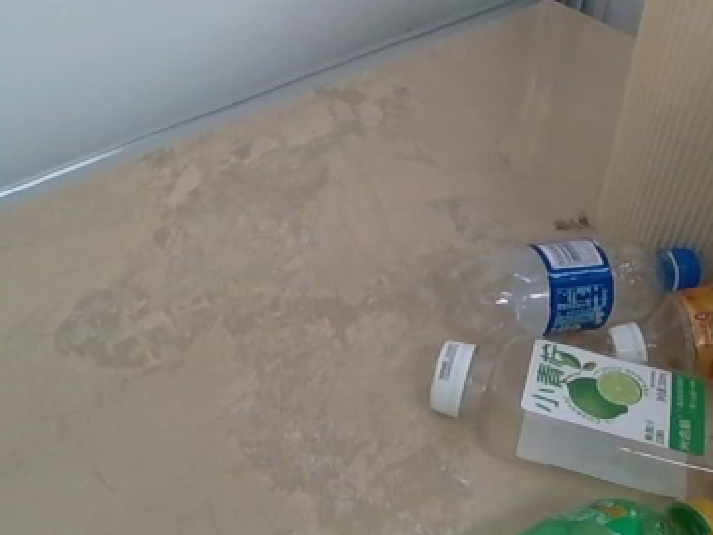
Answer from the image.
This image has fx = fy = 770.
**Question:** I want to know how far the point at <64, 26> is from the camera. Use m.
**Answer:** 0.623

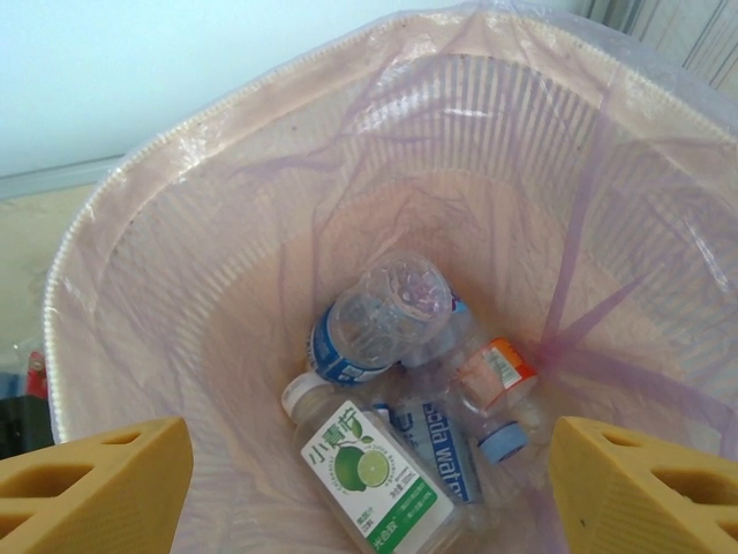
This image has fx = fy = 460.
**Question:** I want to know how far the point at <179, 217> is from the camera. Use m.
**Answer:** 0.230

